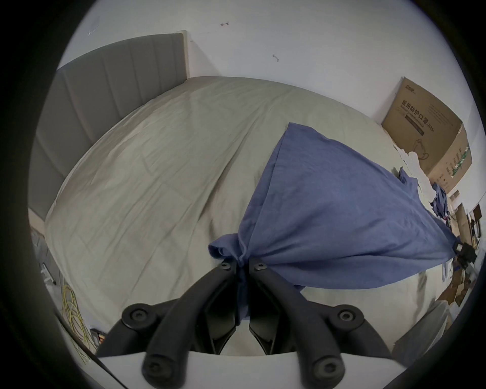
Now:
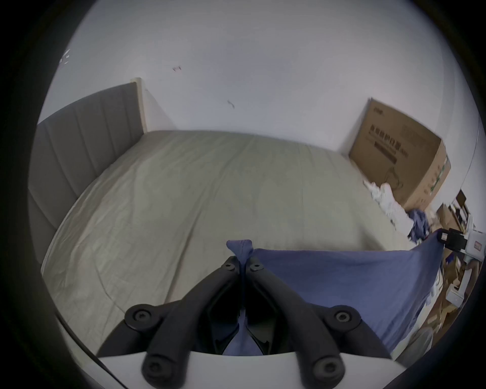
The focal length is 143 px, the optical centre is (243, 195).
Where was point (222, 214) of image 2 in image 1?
[279, 122]
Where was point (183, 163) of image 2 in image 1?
[235, 93]
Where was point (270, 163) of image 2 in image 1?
[314, 105]
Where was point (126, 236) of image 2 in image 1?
[183, 130]
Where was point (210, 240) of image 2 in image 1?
[271, 135]
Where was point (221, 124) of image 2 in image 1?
[265, 75]
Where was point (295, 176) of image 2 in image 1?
[336, 118]
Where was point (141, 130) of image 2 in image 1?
[185, 75]
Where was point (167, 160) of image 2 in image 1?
[219, 90]
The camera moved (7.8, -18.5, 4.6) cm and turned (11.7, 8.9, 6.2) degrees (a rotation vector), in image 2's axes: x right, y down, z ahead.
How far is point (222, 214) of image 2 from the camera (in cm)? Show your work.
Same point in image 1: (279, 122)
Lens distortion: too large to triangulate
Depth by eye ~ 37.1 cm
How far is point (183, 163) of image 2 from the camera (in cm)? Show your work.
Same point in image 1: (235, 93)
Lens distortion: too large to triangulate
Depth by eye ~ 51.8 cm
